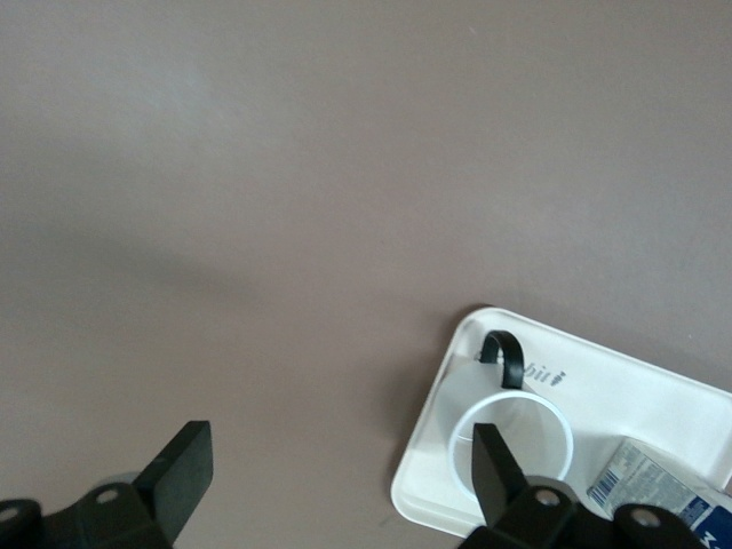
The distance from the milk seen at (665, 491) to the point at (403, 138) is 35.9 cm.
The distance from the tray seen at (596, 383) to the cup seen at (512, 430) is 9.2 cm.
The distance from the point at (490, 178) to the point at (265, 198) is 19.3 cm.
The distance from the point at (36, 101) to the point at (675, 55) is 53.1 cm.
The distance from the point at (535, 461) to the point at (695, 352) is 19.8 cm.
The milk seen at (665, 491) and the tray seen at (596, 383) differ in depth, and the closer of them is the milk.
